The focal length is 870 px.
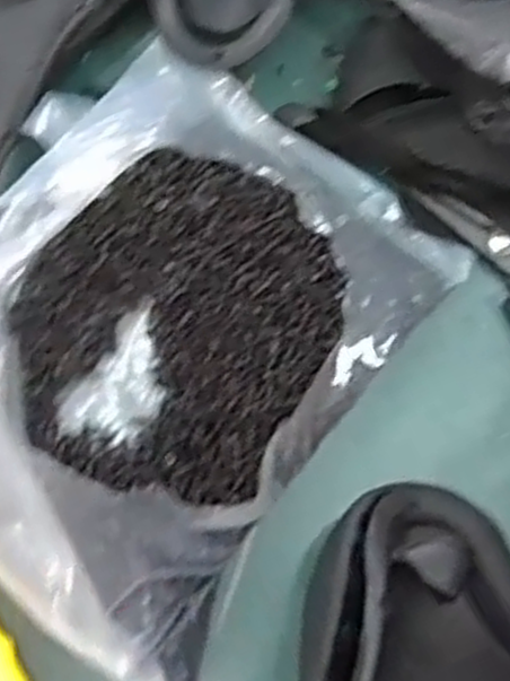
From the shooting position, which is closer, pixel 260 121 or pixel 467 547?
pixel 467 547

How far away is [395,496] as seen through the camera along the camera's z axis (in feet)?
1.315

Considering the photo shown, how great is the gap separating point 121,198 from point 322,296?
0.385 ft

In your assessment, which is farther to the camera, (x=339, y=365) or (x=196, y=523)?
(x=339, y=365)

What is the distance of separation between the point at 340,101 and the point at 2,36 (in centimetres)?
20.7

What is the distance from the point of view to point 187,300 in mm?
445

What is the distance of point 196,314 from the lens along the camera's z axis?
443 mm

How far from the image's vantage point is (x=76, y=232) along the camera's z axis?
1.455 feet

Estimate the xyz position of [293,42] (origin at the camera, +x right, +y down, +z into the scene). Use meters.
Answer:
(0.026, -0.187, 0.531)

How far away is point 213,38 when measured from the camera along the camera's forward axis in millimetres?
493

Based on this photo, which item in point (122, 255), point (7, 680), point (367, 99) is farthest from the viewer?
point (367, 99)

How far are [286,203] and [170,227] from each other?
0.065 metres

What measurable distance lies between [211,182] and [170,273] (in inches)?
2.32

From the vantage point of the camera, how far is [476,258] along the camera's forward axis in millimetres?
487

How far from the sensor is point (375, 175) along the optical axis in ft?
1.613

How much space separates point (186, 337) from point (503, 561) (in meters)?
0.173

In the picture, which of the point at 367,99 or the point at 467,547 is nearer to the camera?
the point at 467,547

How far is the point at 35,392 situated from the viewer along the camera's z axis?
42.3cm

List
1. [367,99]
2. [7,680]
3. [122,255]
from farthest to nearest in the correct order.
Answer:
[367,99] > [122,255] > [7,680]

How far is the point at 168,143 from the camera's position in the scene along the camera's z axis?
1.523ft

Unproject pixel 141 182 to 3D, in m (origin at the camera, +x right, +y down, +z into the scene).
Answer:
(-0.061, -0.085, 0.460)

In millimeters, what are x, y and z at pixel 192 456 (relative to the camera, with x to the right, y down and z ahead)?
(-31, 54, 430)

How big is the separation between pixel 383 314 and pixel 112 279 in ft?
0.461
